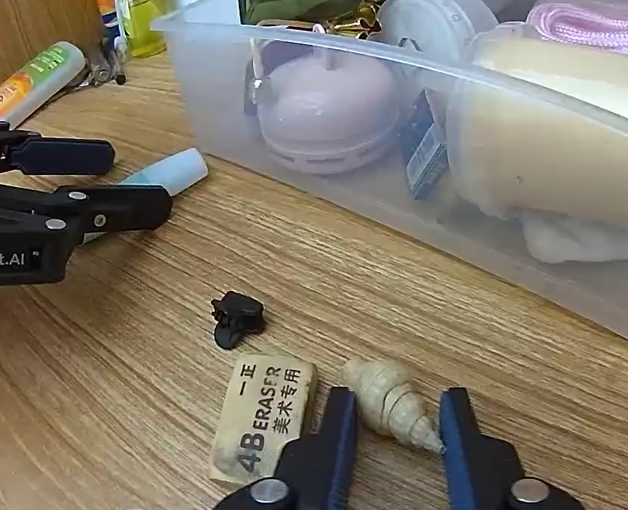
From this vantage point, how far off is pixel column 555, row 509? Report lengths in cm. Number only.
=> 6
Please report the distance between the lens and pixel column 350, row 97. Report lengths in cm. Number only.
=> 14
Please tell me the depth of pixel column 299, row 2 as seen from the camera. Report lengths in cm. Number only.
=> 18
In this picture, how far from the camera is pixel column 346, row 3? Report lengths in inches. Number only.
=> 7
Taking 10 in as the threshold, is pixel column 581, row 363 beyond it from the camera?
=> no
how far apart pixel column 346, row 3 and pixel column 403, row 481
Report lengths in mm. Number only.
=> 190
